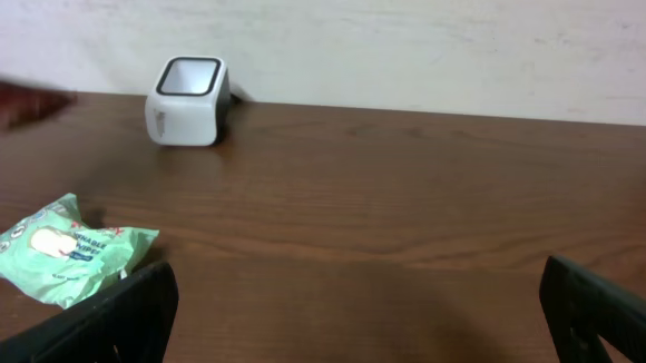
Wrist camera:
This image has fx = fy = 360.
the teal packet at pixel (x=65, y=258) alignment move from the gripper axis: left: 8.1 inches and down: 3.9 inches
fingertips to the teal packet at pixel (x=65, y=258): 10.4 inches
